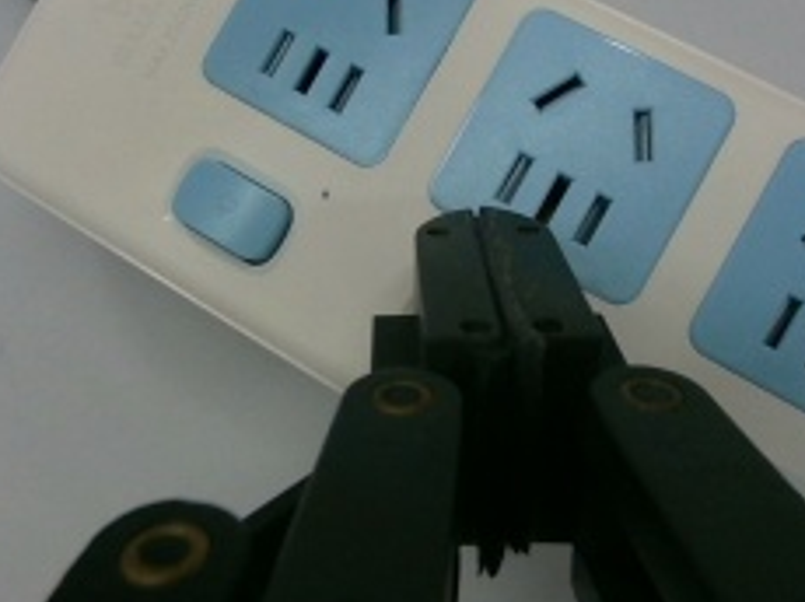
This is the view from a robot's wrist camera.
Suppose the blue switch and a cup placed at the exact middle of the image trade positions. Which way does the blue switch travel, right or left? right
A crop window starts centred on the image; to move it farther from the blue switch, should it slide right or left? right
